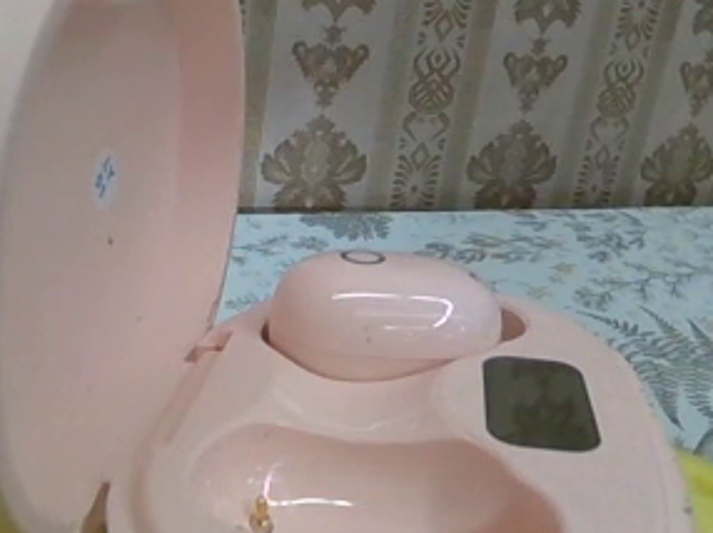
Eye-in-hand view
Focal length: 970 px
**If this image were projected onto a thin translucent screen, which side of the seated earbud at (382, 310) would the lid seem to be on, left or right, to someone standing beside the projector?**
left

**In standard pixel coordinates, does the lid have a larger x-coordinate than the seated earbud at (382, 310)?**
no

